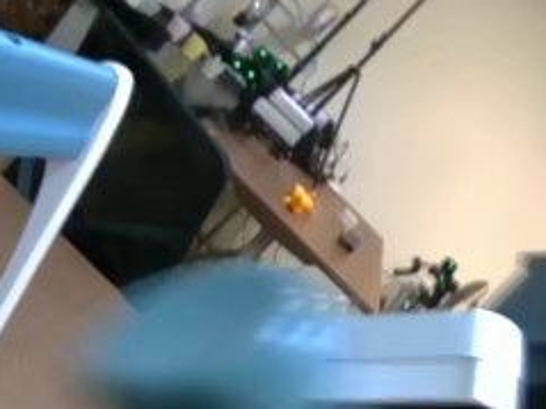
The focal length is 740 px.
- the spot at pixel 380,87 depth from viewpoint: 4.48 m
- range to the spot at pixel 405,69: 4.48 m
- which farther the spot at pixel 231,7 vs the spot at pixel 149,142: the spot at pixel 231,7
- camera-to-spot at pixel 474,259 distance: 4.50 m
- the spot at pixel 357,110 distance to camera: 4.48 m
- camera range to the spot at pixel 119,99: 0.58 m
